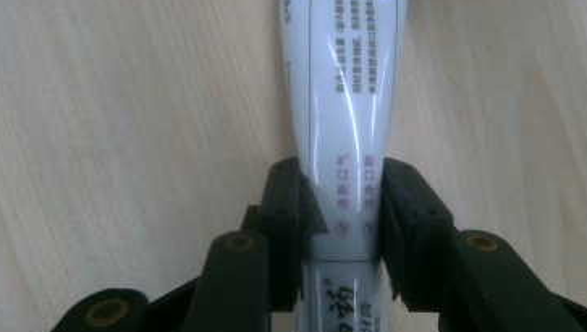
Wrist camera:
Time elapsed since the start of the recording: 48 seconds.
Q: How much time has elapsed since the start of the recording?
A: The time elapsed since the start of the recording is 48 seconds.
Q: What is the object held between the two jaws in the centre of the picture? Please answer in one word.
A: Tube
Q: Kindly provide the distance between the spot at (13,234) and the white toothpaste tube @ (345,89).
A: roughly 0.119 m
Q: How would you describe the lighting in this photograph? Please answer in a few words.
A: Rather dim and uneven
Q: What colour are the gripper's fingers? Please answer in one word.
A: Black
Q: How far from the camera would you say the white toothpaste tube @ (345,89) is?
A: About 0.076 m.
